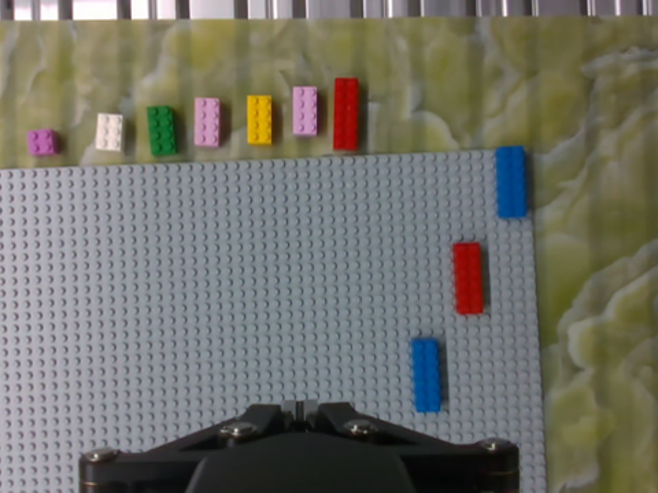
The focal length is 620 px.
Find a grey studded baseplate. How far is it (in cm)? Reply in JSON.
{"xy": [200, 289], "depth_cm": 41.5}
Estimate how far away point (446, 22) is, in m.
0.426
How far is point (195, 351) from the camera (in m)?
0.413
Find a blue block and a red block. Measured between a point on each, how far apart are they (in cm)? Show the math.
Blue block: pixel (425, 351), depth ≈ 40.8 cm
Red block: pixel (468, 252), depth ≈ 40.9 cm
Gap in the image plane ≈ 7.1 cm
Depth gap = 40.9 − 40.8 = 0.1 cm
Straight-line distance = √(gap in the image plane² + depth gap²) = √(7.1² + 0.1²) = 7.1 cm
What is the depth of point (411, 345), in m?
0.410
